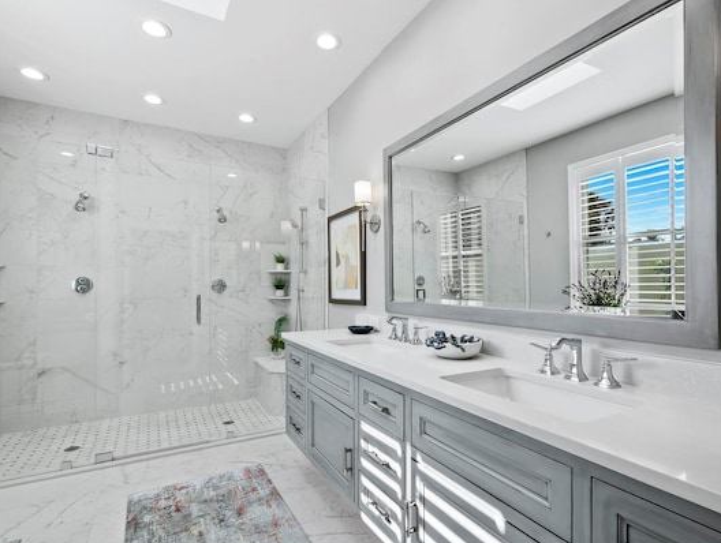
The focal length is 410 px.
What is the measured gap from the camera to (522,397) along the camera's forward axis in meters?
1.46

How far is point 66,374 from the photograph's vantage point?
3.25 m

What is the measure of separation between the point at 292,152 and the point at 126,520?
11.3ft

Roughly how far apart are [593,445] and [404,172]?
6.16 ft

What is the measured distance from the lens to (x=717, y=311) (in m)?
1.02

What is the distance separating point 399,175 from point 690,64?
1.53m

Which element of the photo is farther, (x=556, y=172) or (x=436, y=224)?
(x=436, y=224)

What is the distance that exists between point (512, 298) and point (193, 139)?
360 cm

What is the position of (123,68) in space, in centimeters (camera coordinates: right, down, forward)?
(-165, -141, 289)

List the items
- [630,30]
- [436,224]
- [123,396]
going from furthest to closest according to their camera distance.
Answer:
[123,396] → [436,224] → [630,30]

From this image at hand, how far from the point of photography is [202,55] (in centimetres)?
274

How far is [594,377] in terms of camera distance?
131 cm

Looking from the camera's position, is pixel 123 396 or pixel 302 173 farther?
pixel 302 173

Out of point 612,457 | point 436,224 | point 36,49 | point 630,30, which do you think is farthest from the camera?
point 36,49

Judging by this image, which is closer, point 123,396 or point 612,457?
point 612,457

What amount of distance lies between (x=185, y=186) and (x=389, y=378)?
9.68 feet

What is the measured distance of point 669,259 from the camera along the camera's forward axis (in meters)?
1.14

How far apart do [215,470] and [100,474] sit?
28.8 inches

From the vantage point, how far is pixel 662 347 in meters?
1.15

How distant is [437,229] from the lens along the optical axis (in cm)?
218

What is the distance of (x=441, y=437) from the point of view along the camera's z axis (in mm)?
1249

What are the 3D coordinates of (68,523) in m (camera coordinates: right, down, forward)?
(-1.49, 1.29, 2.11)

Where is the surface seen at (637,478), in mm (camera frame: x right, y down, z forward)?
(492, 368, 708)
